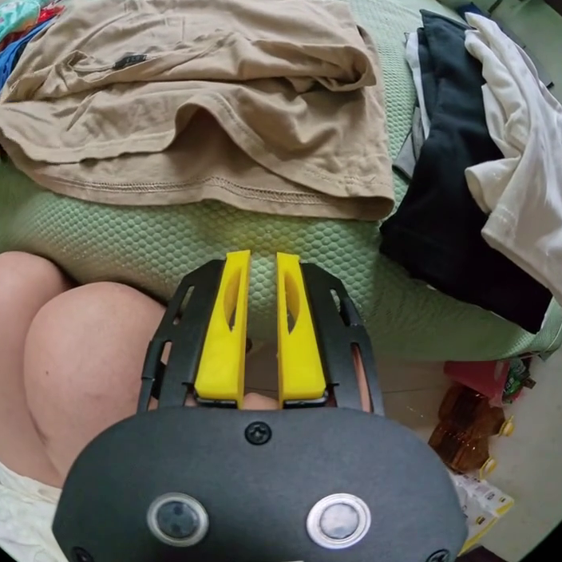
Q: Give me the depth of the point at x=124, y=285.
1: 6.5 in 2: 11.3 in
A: 1
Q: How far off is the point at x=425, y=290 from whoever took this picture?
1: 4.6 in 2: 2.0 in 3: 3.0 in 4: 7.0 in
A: 4
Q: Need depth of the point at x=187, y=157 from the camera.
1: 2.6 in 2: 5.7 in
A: 2
